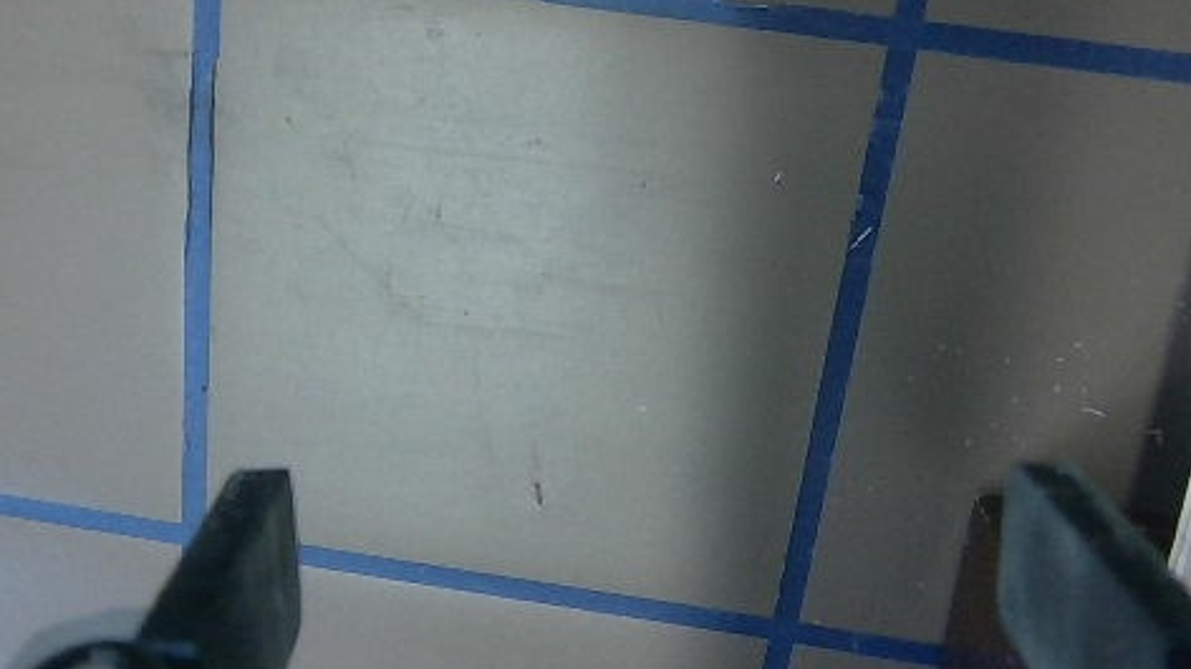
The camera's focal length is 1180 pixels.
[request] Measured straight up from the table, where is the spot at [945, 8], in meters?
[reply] It's 0.000 meters up.
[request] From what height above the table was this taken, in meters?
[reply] It's 0.399 meters up.
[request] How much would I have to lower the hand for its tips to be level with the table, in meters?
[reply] The tips are 0.257 meters up.
